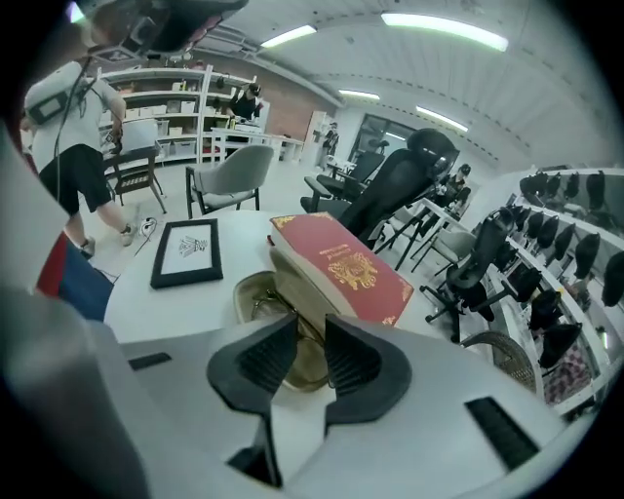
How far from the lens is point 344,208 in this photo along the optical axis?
1264 mm

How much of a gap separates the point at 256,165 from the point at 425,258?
8.692 ft

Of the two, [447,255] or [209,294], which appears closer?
[209,294]

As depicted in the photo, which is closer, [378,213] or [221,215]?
[221,215]

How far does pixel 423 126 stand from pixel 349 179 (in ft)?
14.89

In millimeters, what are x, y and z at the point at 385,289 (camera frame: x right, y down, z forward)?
(127, 79, 230)

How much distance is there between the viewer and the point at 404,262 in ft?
5.72

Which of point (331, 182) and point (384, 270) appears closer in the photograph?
point (384, 270)

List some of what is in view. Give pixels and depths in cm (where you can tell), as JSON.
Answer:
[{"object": "glasses", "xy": [262, 307]}, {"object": "case", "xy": [252, 289], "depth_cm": 20.0}]

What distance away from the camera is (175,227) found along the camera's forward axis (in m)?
0.24

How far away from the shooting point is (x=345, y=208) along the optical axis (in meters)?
1.27

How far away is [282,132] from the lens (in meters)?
3.91

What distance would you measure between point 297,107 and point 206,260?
5488 millimetres

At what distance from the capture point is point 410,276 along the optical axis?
1550 millimetres

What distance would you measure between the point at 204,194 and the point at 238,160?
14.58 inches

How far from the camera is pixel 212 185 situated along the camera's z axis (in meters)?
0.64

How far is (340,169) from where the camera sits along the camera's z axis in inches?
78.88

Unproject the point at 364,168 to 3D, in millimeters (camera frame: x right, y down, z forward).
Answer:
(672, -965, 1687)
